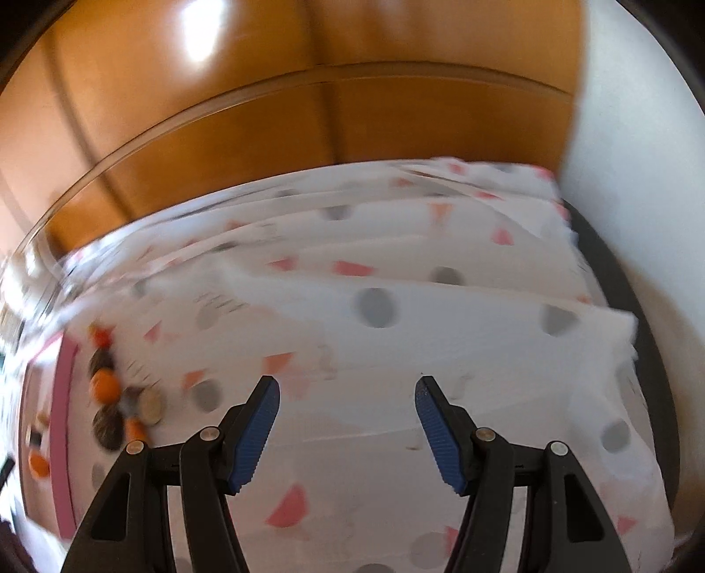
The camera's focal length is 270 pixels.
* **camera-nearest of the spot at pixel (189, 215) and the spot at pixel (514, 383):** spot at pixel (514, 383)
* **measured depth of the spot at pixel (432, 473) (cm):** 15.0
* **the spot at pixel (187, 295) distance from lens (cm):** 26.8
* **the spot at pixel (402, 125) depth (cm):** 28.6
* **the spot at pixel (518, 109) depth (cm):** 24.3
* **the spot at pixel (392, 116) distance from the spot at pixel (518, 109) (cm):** 18.8
